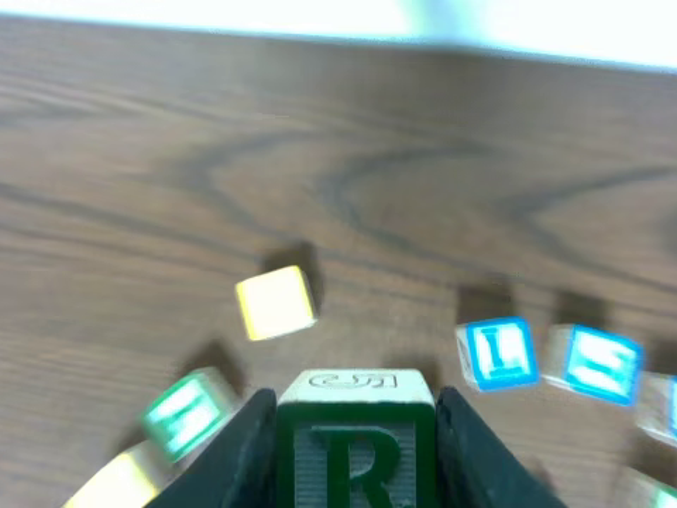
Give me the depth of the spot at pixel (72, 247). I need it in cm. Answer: Approx. 27.8 cm.
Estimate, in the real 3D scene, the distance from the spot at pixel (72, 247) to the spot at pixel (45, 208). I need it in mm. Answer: Approx. 32 mm.
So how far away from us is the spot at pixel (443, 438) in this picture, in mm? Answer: Approx. 75 mm.
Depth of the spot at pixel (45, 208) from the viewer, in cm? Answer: Approx. 28.3 cm.
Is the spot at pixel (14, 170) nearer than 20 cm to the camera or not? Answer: No.
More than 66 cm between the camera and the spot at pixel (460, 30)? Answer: No.
